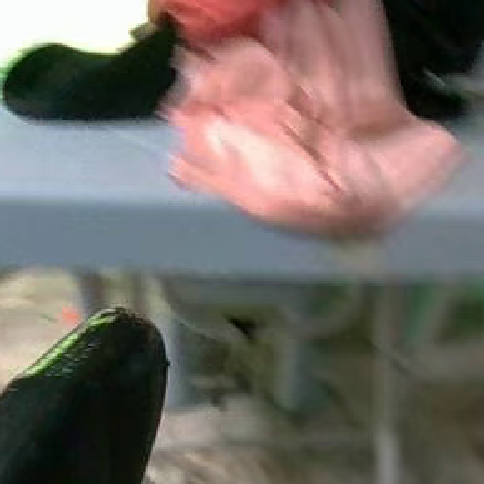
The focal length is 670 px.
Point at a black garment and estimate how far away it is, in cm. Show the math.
Pixel: (55, 80)
Edges: (3, 99), (172, 66)
Span in the image = √((172 - 3)² + (99 - 66)²) = 172 px
Real span ≈ 10.6 cm
Depth = focal length × real span / span in the image = 670 × 10.6 / 172 = 41.3 cm
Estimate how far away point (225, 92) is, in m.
0.410
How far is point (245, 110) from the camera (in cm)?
39.0
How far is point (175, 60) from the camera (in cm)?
41.9
